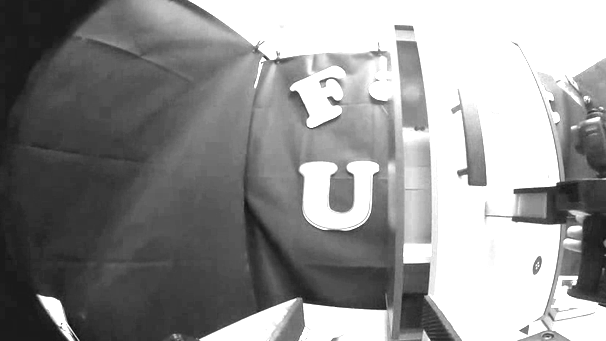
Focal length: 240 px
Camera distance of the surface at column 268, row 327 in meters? approximately 0.099 meters
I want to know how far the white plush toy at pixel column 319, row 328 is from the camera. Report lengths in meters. approximately 0.461 meters
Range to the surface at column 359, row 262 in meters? approximately 0.761 meters
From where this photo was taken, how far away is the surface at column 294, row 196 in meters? approximately 0.911 meters
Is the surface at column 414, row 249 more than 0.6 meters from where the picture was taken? no
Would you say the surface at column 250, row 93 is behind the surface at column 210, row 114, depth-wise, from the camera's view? yes
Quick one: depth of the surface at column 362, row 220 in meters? approximately 0.790 meters
